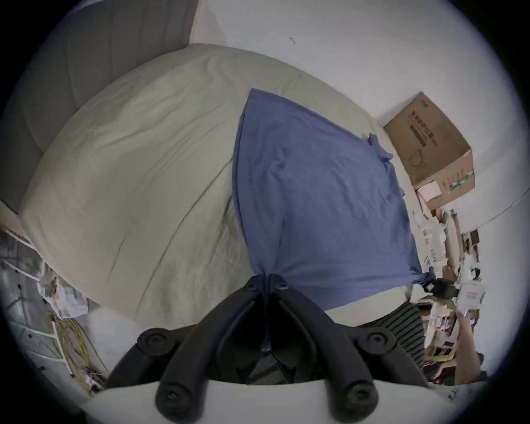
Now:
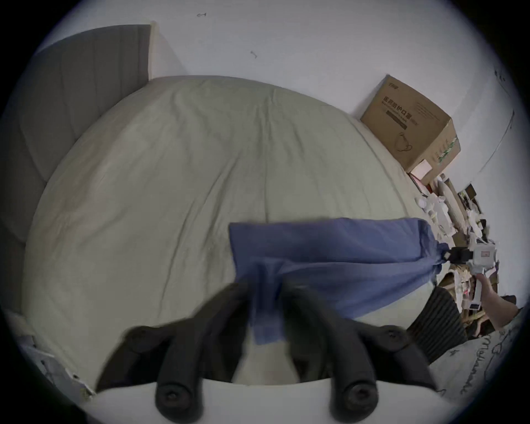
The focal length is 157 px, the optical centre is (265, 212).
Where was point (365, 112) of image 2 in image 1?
[390, 121]
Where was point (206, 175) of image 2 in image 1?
[214, 120]
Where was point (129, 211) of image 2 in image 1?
[145, 132]
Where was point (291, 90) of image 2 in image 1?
[321, 81]
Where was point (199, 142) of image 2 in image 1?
[216, 98]
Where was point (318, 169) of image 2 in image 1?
[314, 143]
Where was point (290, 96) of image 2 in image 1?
[317, 84]
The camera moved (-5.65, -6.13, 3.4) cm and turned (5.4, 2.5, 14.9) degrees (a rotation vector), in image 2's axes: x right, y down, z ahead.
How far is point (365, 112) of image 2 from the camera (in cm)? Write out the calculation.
In image 1: (390, 121)
Lens distortion: too large to triangulate
Depth: about 92.7 cm
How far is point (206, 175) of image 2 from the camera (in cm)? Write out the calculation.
In image 1: (214, 120)
Lens distortion: too large to triangulate
Depth: about 23.0 cm
